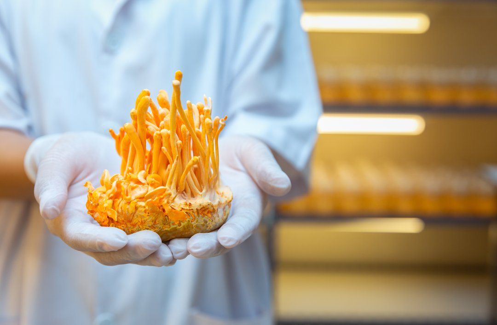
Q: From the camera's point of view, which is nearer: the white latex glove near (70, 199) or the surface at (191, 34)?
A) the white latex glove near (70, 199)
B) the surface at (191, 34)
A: A
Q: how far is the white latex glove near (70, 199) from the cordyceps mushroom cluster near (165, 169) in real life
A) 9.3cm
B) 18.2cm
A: A
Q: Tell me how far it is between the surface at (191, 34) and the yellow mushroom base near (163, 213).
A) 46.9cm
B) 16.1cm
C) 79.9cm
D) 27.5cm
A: D
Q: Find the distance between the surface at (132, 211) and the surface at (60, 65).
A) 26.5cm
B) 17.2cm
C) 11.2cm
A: A
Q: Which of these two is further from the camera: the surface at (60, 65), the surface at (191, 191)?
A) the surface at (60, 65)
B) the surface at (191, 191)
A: A
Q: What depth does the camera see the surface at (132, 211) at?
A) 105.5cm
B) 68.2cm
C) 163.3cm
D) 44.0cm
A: B
